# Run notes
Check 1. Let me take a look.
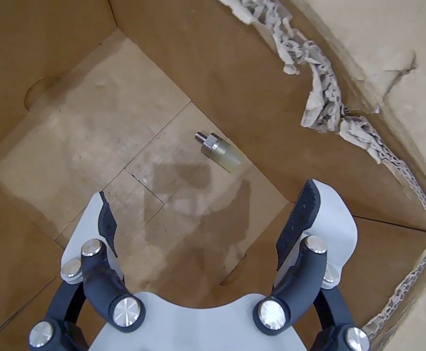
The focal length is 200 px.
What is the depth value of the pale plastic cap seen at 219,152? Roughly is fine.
The camera is 22 cm from the pale plastic cap seen at 219,152.

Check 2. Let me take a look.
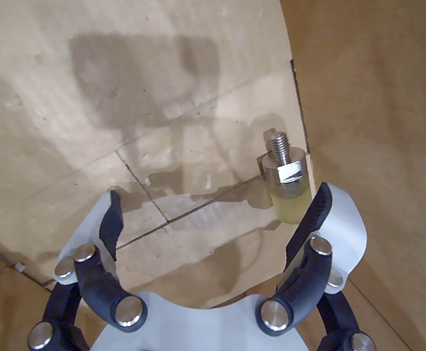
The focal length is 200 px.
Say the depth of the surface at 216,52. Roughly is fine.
About 10 cm.

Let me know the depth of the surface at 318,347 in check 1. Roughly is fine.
The surface at 318,347 in check 1 sits about 6 cm away.

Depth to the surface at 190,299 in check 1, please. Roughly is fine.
Maybe 23 cm.

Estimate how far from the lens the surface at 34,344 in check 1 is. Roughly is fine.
Roughly 5 cm from the viewpoint.

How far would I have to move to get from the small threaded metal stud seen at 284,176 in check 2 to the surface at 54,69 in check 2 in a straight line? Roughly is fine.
Roughly 13 cm.

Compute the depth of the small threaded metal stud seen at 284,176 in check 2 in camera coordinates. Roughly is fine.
I'd say 12 cm.

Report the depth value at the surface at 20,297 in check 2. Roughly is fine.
The depth is 12 cm.

